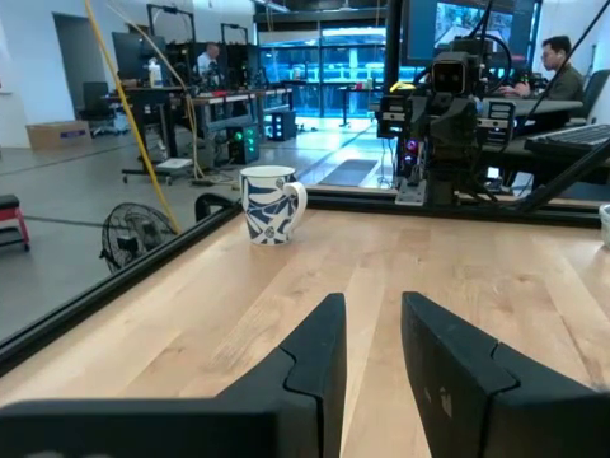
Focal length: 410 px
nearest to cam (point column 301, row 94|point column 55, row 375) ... point column 55, row 375
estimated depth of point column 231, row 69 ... 4.38 m
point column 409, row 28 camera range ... 1.17 m
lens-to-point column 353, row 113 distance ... 4.79 m
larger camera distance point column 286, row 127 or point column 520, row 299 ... point column 286, row 127
